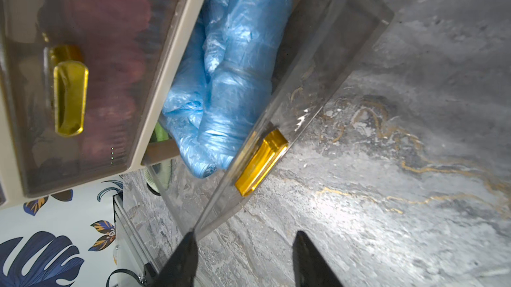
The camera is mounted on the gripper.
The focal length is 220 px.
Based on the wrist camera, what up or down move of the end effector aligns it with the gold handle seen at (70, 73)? 6.2 centimeters up in the wrist view.
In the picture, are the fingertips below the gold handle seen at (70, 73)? Yes.
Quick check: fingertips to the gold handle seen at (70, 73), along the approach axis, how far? 3.3 centimeters or so.
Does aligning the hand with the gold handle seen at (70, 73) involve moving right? No
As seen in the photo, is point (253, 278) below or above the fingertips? In the photo, point (253, 278) is below the fingertips.
